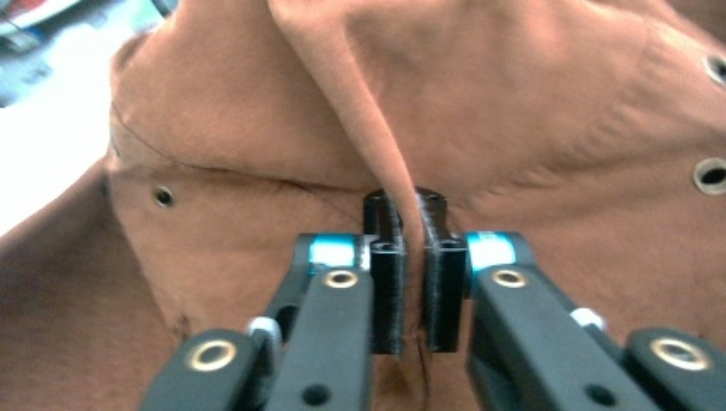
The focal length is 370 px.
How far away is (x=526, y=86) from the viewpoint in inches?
5.12

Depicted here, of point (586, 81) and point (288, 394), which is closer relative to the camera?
point (288, 394)

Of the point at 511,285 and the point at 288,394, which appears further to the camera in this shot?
the point at 511,285

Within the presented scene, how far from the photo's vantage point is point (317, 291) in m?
0.068

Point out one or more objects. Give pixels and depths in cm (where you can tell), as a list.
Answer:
- crown (480, 112): 11.6 cm
- cloth (415, 247)

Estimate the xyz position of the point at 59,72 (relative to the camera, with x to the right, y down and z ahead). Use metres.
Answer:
(-1.492, -0.646, 1.809)

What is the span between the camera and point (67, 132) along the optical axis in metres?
0.293

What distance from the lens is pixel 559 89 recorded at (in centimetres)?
12.3

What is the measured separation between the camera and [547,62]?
12.9cm

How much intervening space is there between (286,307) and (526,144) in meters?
0.087

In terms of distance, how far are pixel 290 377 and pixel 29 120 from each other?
0.396 metres

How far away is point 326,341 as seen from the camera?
0.056 meters

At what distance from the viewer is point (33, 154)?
28.4 cm

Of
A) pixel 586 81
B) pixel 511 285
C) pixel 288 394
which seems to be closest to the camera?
pixel 288 394

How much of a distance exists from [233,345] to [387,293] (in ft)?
0.129

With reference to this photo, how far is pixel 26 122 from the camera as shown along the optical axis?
12.46 inches

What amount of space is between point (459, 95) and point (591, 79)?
0.126 feet

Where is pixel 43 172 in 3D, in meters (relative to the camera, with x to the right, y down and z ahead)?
(-0.232, -0.024, 0.268)
